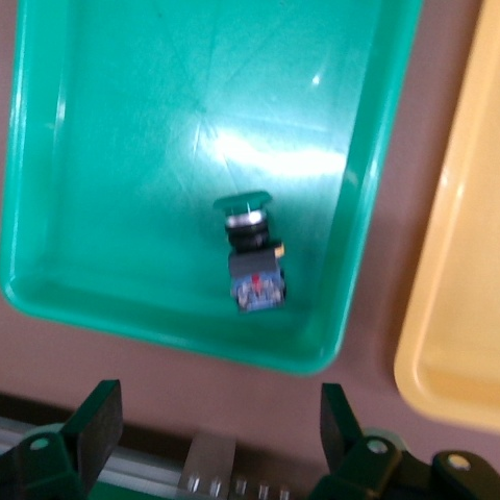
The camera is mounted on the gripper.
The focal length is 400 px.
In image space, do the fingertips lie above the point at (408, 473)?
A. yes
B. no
A. yes
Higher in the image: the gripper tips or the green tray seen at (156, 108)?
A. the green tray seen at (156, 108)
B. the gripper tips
A. the green tray seen at (156, 108)
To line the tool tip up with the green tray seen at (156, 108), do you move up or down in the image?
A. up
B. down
A. up
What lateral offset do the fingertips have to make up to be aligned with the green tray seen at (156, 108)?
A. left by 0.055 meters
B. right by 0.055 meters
A. left by 0.055 meters
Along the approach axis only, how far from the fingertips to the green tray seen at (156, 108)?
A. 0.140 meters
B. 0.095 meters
A. 0.140 meters
